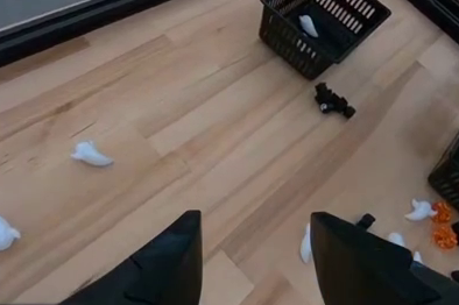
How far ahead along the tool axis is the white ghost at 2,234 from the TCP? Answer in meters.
~0.138 m.
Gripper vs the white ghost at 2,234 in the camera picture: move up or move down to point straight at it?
Down.
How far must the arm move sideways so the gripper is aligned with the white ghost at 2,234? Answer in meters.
Left by 0.173 m.
